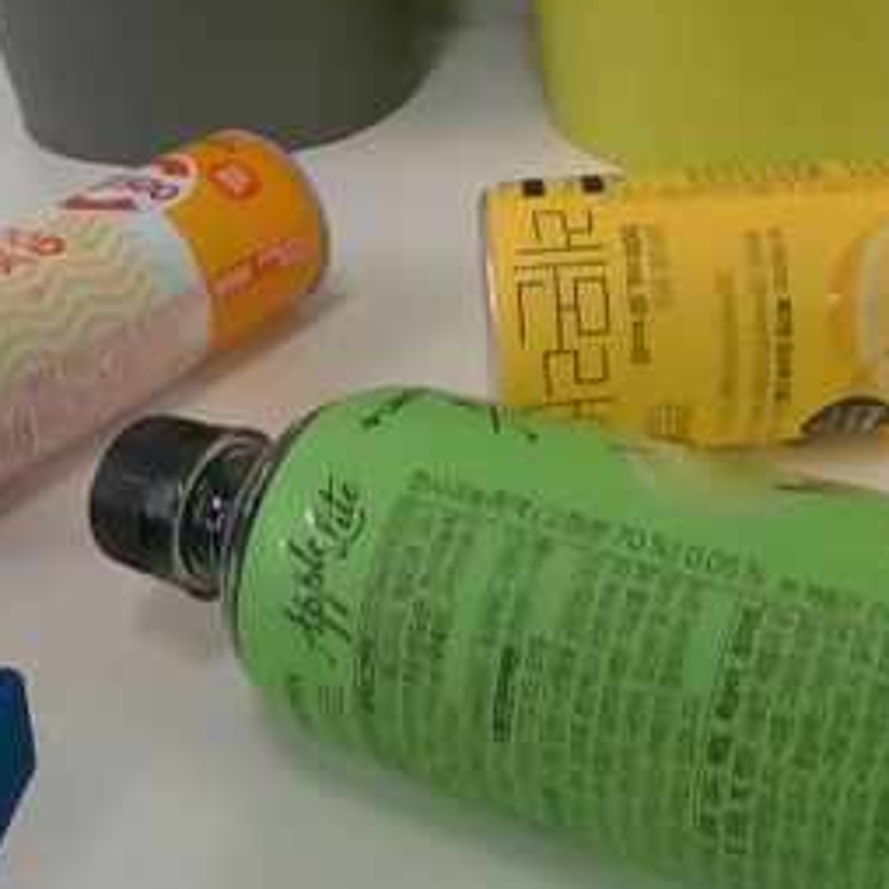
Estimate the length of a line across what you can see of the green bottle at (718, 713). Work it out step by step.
Actual span: about 5.9 cm
Edge pixels: (680, 877), (773, 482)
Span in pixels = sqrt((773 - 680)^2 + (877 - 482)^2) = 406 px
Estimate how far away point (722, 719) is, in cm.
18.5
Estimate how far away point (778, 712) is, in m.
0.182
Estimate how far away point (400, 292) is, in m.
0.404
